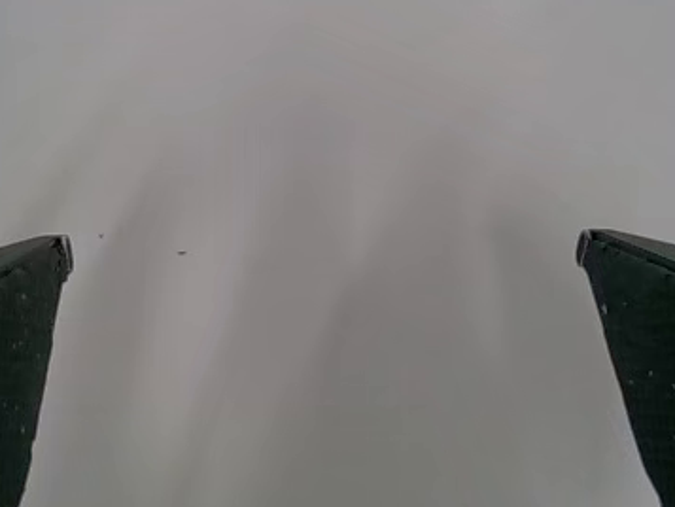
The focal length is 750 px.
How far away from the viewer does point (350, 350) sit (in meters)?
0.147

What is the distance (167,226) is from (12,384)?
86 mm

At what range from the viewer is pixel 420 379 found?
0.469ft

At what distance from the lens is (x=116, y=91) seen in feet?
0.617

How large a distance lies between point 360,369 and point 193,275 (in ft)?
0.133

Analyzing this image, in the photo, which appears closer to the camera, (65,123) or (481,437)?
(481,437)

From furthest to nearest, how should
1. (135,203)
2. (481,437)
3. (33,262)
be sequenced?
1. (135,203)
2. (481,437)
3. (33,262)

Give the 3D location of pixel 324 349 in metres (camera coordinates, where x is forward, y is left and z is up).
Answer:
(0.147, 0.003, -0.018)

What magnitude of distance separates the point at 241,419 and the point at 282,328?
21 millimetres

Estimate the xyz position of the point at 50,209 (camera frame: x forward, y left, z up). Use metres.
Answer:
(0.165, 0.065, 0.010)

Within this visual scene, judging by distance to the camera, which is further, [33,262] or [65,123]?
[65,123]

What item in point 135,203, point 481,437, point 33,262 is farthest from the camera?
point 135,203

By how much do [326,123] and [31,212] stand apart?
7.3 cm

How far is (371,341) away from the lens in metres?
0.148

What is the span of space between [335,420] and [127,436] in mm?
38

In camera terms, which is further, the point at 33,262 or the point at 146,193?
the point at 146,193

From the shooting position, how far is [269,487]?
5.14 inches

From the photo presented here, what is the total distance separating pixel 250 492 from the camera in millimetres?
130

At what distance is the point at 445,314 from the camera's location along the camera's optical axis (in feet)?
0.497

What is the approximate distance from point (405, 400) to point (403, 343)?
1.2cm

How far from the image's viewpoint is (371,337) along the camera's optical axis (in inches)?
5.86

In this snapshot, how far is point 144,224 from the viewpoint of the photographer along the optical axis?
0.538 ft

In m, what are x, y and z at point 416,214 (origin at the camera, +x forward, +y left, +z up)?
(0.167, -0.017, 0.009)
